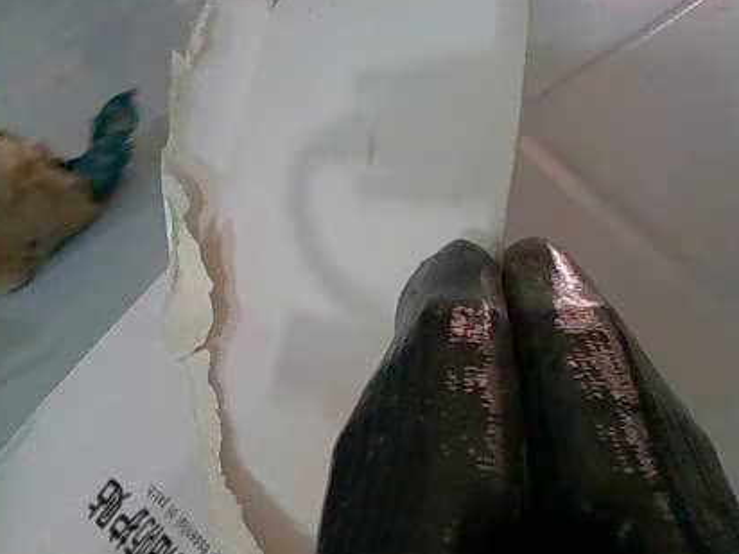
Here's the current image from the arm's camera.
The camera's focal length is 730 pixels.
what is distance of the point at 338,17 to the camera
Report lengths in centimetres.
17.4 cm
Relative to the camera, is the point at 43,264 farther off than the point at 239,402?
yes
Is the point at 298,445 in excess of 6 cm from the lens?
yes
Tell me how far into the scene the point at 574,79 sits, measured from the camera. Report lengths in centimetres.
19.5 cm
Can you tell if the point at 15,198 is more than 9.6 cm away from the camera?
yes
